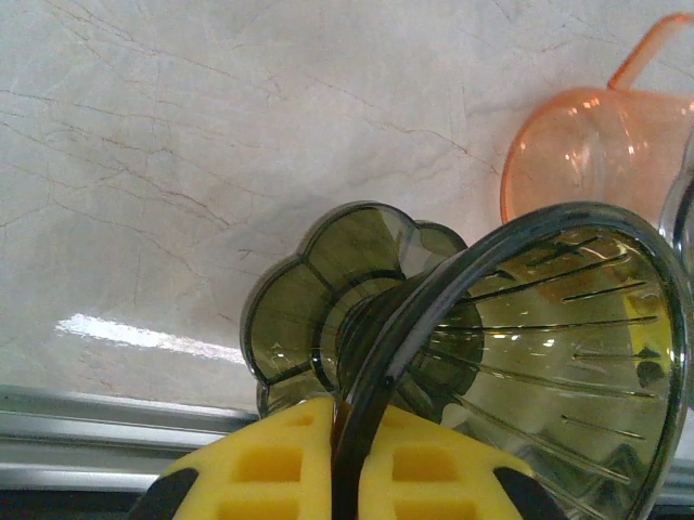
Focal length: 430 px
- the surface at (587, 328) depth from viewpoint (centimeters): 12.7
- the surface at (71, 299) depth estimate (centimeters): 15.4
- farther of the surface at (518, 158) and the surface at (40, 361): surface at (518, 158)
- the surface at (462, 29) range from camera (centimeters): 19.6
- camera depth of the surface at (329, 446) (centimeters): 6.9
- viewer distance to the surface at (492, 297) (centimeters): 14.3
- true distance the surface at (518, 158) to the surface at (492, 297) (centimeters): 11.5
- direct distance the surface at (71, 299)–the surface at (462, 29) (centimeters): 20.1
